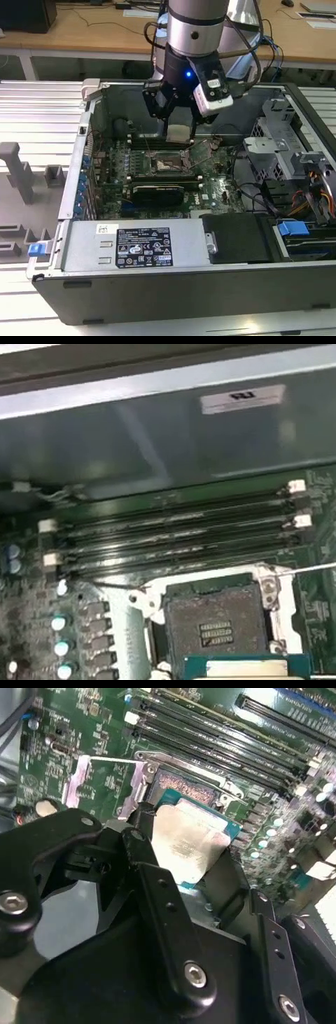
Would you say pixel column 147, row 648 or pixel column 324, row 419 is farther from the camera?

pixel column 147, row 648

I'd like the distance from the camera to pixel column 233, row 544. (in inches) Leave out the unit.

10.4

Determine whether pixel column 284, row 490 or pixel column 84, row 376 is closer to the camera.

pixel column 84, row 376

From where this photo was taken, how far away is pixel column 286, row 569? (in inches) Leave out the unit.

10.1

Between pixel column 234, row 473 and pixel column 84, row 376, how far is it? (in inches) Leave out the unit.

5.9

